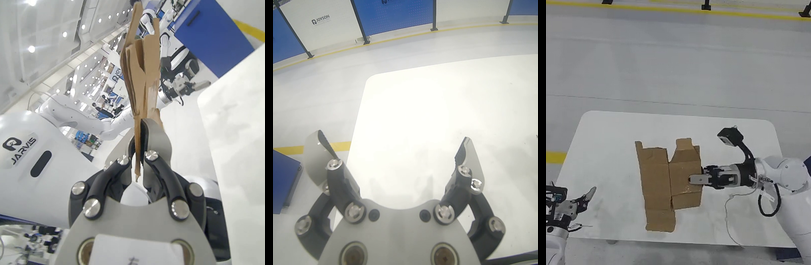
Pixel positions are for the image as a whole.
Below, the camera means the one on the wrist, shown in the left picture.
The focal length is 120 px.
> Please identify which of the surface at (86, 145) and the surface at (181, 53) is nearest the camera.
The surface at (181, 53)
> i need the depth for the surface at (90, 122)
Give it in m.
0.529 meters
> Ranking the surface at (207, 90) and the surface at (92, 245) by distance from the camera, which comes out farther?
The surface at (207, 90)
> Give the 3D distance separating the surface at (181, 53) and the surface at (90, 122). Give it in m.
2.251 meters
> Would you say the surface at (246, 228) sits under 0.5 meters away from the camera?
Yes
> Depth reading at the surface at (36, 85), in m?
4.267 meters
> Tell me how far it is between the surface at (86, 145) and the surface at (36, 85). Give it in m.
2.969 meters
